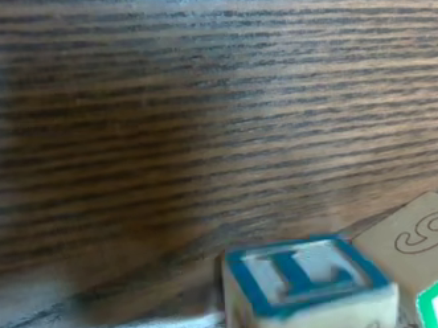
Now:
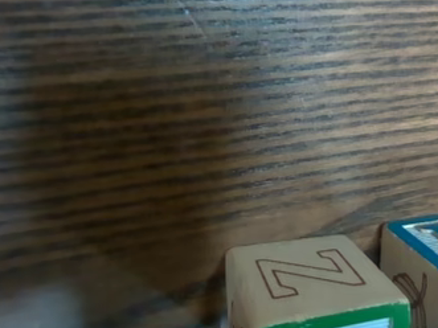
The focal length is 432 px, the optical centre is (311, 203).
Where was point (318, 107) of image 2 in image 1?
[138, 134]
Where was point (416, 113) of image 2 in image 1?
[254, 136]
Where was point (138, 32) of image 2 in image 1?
out of view
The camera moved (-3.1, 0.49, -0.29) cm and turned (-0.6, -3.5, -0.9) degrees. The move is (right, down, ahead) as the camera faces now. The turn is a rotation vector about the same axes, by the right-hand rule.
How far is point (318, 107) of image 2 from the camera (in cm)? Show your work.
In image 1: (138, 134)
Lens distortion: small
Without the rotation = (138, 134) rotated by (0.6, 3.5, 0.9) degrees = (169, 128)
Parallax in x = 169 - 318 = -149 px
Pixels from centre = 169 - 311 = -142 px
Depth = (focal length * move right - pixels from centre * move ahead) / parallax = (432 * (-3.1) - (-142) * (-0.29)) / (-149) = (-1339.2 - 41.18) / (-149) = -1380.38 / (-149) = 9.3 cm
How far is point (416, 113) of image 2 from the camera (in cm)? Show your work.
In image 1: (254, 136)
Lens distortion: small
Without the rotation = (254, 136) rotated by (0.6, 3.5, 0.9) degrees = (282, 131)
Parallax in x = 282 - 416 = -134 px
Pixels from centre = 282 - 311 = -29 px
Depth = (focal length * move right - pixels from centre * move ahead) / parallax = (432 * (-3.1) - (-29) * (-0.29)) / (-134) = (-1339.2 - 8.41) / (-134) = -1347.61 / (-134) = 10.1 cm
